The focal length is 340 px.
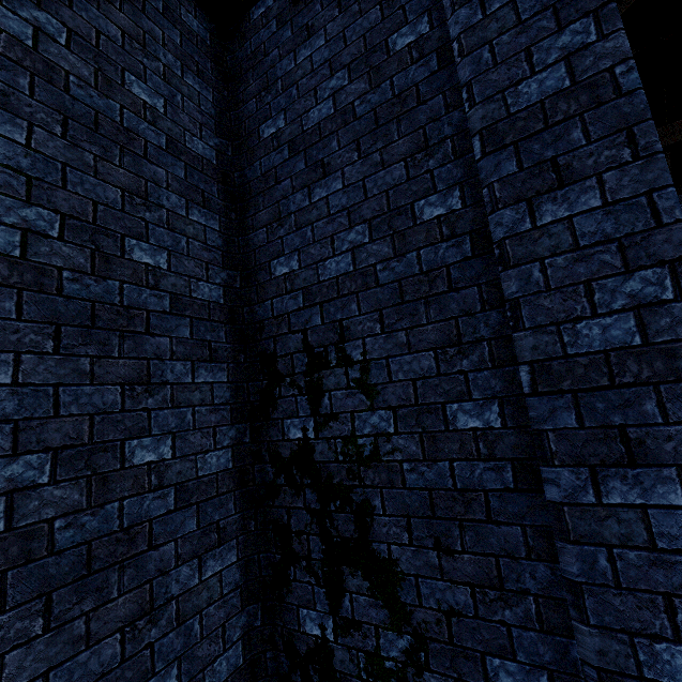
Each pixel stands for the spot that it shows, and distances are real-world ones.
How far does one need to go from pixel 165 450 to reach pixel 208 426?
1.36 ft

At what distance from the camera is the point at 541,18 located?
205 centimetres

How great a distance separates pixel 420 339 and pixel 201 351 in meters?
1.92

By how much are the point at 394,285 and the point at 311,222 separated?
1096mm

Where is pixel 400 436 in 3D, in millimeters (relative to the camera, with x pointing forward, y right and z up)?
(2558, 447, -712)

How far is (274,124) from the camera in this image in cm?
359

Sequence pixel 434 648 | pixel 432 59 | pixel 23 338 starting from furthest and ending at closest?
pixel 432 59, pixel 434 648, pixel 23 338

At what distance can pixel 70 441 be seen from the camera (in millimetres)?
2130

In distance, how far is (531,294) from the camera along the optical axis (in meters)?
1.94

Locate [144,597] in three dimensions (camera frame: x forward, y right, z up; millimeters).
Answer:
(2311, -1333, -1737)

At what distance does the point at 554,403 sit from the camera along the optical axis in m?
1.83

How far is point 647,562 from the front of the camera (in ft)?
5.21

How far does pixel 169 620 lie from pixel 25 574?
1042mm

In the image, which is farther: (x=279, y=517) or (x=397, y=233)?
(x=279, y=517)

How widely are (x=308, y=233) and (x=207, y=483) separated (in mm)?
2369

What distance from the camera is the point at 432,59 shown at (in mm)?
2714

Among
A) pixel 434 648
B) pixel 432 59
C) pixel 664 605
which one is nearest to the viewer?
pixel 664 605

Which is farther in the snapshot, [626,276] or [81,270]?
[81,270]

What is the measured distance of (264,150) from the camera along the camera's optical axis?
3627mm

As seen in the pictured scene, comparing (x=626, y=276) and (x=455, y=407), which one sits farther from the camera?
(x=455, y=407)

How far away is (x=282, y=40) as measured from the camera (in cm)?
365

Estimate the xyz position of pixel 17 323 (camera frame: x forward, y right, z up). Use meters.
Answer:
(2.02, -1.91, 0.10)

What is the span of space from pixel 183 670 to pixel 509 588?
233 cm
